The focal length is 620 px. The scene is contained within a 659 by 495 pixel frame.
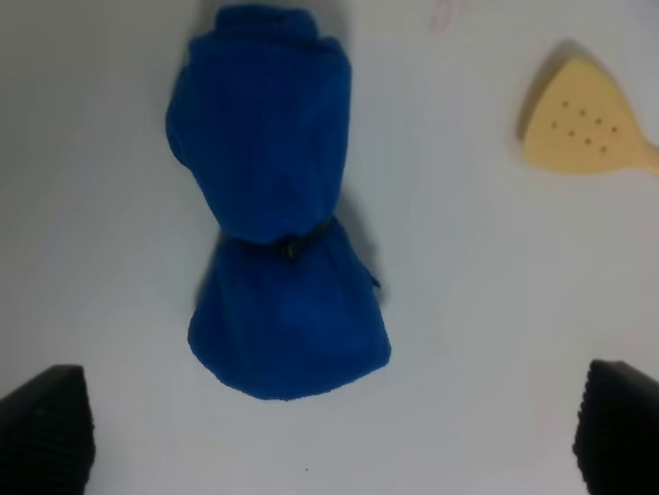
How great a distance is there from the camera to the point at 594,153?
0.255 meters

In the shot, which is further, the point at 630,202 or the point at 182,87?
the point at 630,202

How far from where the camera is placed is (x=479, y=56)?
0.247m

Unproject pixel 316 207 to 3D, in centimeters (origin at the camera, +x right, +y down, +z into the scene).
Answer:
(-0.4, -1.5, 21.8)

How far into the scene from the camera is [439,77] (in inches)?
9.77

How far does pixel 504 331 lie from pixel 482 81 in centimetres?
11.1

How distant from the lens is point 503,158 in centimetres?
26.0

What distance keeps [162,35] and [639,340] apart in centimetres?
24.7

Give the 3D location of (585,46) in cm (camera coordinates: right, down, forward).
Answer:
(10.2, -8.1, 24.8)

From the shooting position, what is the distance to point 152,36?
0.779ft

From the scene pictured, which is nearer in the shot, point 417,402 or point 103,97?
point 103,97

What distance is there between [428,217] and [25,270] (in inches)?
6.72

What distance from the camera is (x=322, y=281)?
0.232m

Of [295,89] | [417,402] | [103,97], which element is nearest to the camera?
[295,89]

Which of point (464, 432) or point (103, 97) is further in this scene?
point (464, 432)

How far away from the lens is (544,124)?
0.832 feet

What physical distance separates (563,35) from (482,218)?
0.078 m

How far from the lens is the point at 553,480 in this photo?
1.011 feet

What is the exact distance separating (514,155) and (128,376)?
0.192m

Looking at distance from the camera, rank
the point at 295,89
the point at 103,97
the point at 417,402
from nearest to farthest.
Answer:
the point at 295,89 < the point at 103,97 < the point at 417,402

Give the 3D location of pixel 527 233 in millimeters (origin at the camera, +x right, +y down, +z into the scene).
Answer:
(87, -8, 271)

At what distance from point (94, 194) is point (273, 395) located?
109 mm

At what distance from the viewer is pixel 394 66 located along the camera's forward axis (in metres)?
0.246
